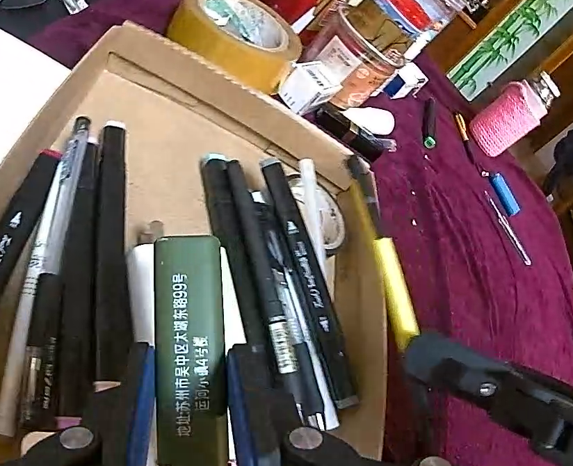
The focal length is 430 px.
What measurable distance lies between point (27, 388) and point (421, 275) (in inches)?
12.79

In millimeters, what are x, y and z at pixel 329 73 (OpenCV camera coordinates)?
(46, -149, 383)

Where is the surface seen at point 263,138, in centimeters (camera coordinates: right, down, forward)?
(-1.5, -6.6, 29.4)

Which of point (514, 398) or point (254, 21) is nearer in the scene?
point (514, 398)

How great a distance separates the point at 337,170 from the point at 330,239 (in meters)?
0.053

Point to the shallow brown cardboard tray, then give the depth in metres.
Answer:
[117, 53], 0.240 metres

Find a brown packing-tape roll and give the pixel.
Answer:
[239,36]

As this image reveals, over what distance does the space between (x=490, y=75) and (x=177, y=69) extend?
4.859 ft

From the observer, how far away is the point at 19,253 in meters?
0.155

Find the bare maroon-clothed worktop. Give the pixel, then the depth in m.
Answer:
[479, 276], 0.445 m

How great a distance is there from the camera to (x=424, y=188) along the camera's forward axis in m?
0.460

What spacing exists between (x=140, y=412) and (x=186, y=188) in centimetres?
17.0

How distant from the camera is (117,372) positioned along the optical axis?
6.10 inches

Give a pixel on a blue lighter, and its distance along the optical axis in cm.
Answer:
(505, 194), 62.3 cm

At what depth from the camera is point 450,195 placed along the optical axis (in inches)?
19.63

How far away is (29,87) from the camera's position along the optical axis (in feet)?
0.682

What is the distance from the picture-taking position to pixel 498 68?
135.0 cm

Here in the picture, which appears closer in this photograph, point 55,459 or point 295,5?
point 55,459

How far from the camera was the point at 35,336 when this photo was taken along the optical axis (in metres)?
0.141

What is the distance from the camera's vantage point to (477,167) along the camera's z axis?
62.4 centimetres

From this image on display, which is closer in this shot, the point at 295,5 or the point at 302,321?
the point at 302,321
